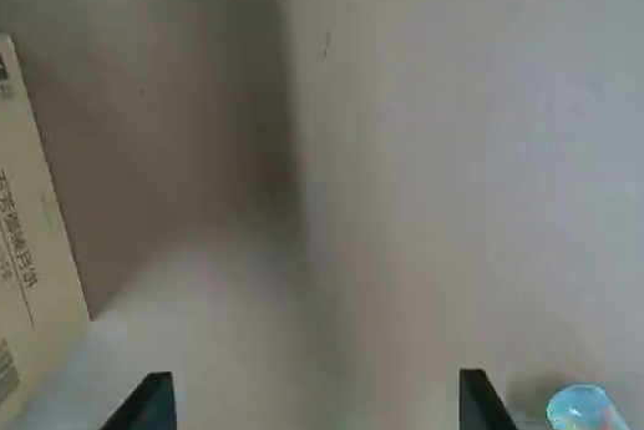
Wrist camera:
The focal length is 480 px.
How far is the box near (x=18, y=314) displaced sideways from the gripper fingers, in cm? About 30.7 cm left, I think.
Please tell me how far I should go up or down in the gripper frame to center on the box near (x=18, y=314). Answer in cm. You'd move 8.5 cm down.
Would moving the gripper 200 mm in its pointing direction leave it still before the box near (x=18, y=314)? yes
